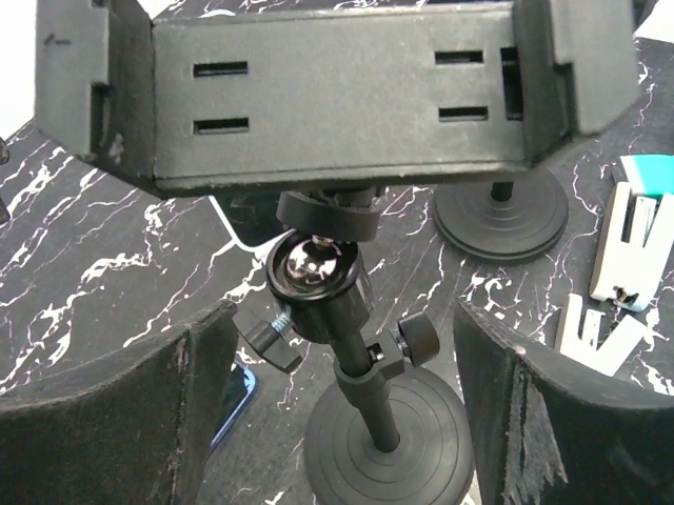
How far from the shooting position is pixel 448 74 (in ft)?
0.228

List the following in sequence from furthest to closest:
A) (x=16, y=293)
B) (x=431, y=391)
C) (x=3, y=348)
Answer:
(x=16, y=293), (x=3, y=348), (x=431, y=391)

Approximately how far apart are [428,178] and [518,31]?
0.026 meters

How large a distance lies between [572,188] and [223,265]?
31.3 centimetres

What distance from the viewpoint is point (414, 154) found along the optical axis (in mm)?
69

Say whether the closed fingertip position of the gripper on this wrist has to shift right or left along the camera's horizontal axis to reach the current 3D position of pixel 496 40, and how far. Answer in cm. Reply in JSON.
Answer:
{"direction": "right", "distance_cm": 2.3}

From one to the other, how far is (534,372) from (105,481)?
0.246ft

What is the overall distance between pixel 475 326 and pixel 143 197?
42.8 centimetres

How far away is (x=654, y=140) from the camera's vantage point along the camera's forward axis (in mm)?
400

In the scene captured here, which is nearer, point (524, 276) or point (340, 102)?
point (340, 102)

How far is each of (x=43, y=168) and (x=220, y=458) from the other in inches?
15.39

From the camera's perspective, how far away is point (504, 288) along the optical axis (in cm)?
34.9

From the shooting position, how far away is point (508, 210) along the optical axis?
365mm

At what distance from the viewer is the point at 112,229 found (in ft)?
1.488

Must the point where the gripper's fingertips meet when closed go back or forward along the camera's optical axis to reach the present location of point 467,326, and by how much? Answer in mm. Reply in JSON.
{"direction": "back", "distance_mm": 24}

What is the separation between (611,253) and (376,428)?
0.707 ft

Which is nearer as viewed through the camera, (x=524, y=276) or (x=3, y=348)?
(x=524, y=276)

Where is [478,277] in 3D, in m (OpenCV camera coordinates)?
(0.113, 0.020, 0.358)

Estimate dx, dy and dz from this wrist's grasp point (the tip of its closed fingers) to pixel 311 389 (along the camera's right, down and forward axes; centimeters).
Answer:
(-2.1, 8.1, 18.5)

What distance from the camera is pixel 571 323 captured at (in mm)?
297

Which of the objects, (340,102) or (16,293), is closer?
(340,102)

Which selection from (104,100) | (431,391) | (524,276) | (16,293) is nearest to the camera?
(104,100)

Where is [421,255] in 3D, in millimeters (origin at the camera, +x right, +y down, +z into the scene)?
(71, 2, 378)

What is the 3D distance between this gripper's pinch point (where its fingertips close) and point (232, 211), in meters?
0.189

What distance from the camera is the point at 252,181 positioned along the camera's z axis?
71mm

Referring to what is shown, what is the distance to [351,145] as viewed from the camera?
70mm

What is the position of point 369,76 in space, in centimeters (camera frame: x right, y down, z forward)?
(0.5, -2.7, 7.1)
